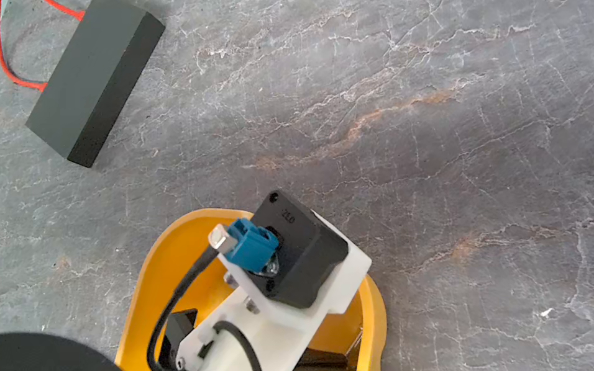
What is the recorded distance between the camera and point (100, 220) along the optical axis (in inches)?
16.67

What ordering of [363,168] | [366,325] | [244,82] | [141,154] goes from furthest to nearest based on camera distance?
1. [141,154]
2. [244,82]
3. [363,168]
4. [366,325]

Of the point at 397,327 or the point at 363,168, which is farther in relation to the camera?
the point at 363,168

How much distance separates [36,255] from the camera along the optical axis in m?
0.455

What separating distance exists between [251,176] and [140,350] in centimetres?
14.6

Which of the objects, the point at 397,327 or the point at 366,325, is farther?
the point at 397,327

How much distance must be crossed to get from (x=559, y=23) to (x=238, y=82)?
255mm

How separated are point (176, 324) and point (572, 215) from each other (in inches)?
8.93

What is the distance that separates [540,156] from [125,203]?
0.356 m

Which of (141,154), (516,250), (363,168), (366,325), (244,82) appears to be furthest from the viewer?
(141,154)

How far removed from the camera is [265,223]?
0.562 ft

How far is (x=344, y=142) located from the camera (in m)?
0.318

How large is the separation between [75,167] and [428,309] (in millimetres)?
393

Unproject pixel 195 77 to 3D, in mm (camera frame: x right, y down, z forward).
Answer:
(-96, -96, 419)

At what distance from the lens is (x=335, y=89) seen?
1.102 feet

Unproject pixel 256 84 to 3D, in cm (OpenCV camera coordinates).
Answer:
(-3.5, -8.3, 37.8)

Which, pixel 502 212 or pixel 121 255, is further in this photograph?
pixel 121 255

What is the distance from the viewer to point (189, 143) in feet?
1.301

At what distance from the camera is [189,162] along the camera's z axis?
38.9cm

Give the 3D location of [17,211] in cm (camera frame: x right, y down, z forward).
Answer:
(-31.3, 2.9, 49.6)

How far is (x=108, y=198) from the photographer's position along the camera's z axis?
0.428 meters

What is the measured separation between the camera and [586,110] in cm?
24.3

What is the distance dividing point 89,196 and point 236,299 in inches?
12.70
